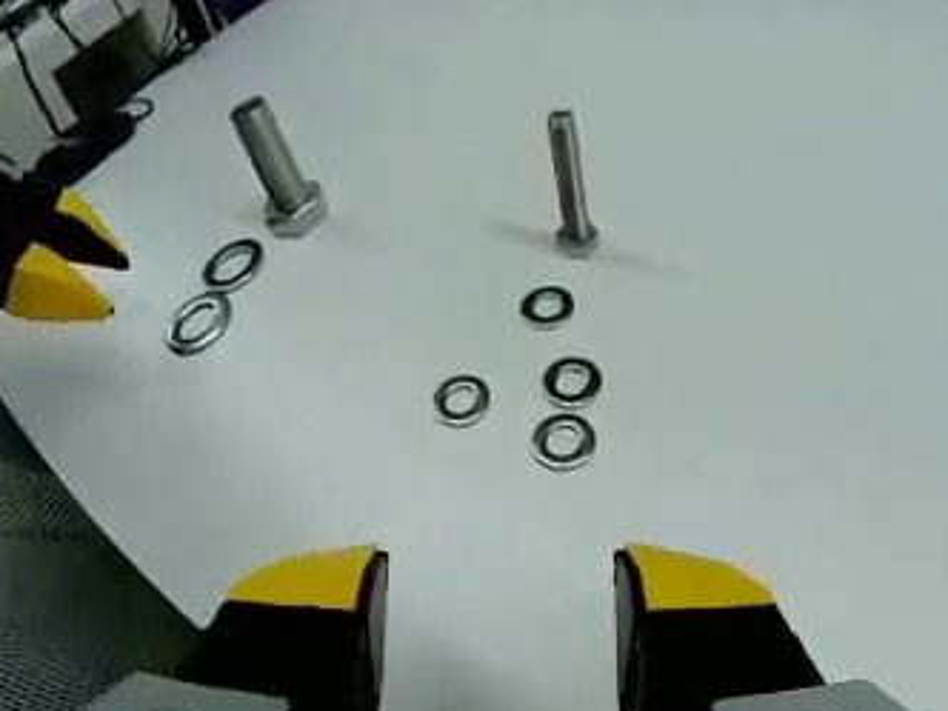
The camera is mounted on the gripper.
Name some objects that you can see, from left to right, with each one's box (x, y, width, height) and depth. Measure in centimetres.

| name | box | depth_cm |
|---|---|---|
| metal washer | [203, 237, 63, 57] | 29.0 |
| silver metal bolt | [231, 97, 95, 140] | 28.4 |
| silver metal bolt | [548, 111, 52, 146] | 23.4 |

